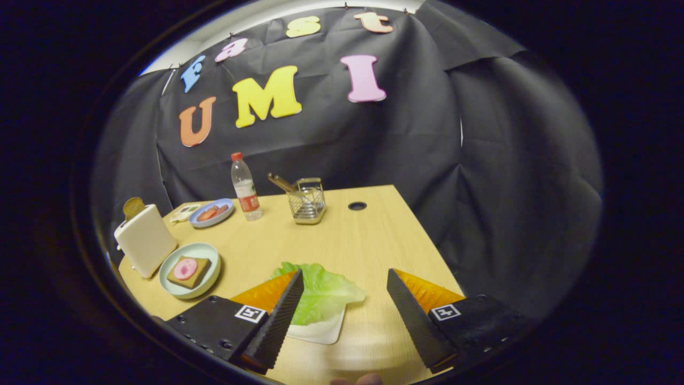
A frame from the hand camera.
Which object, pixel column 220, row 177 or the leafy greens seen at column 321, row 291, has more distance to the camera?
Pixel column 220, row 177 is deeper.

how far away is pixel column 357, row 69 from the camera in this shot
Close to 55.6 centimetres.

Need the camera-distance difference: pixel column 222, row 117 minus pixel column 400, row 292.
53.8 centimetres farther.

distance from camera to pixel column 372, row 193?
57.4 centimetres from the camera.

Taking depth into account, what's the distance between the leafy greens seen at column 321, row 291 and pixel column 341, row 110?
approx 73.5 centimetres

